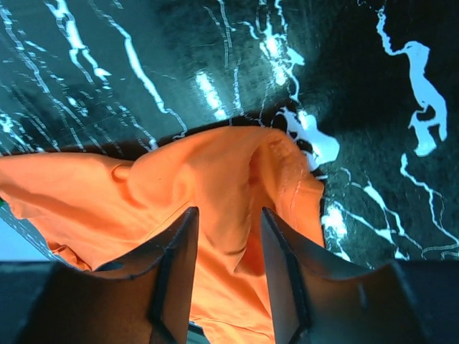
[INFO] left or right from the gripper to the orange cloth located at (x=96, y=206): left
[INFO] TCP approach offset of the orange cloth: 0.09 m
